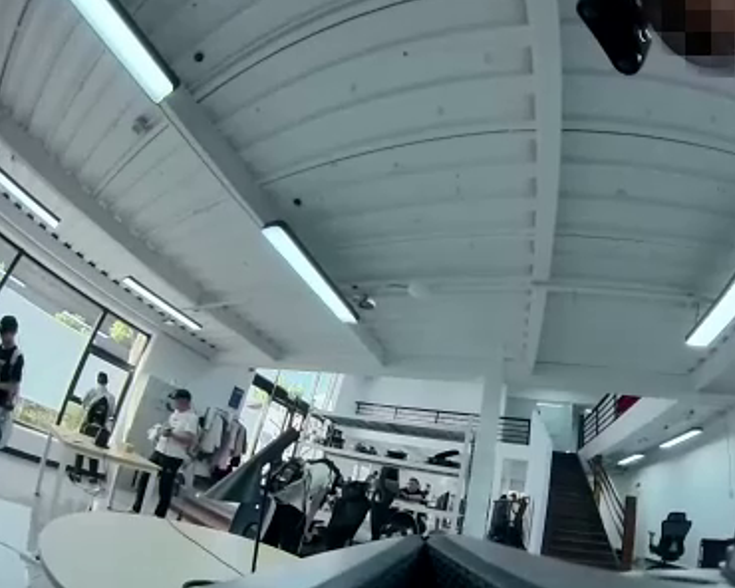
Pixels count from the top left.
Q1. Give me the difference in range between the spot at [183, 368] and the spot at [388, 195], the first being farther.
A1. 225 centimeters

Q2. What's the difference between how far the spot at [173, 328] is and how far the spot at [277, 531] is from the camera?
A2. 249 centimeters

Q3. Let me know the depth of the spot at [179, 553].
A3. 60 centimeters

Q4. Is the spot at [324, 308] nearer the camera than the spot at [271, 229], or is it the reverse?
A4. The spot at [271, 229]

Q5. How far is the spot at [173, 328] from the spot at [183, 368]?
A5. 59 centimeters

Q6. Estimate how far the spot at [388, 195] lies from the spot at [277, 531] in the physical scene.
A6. 212 centimeters

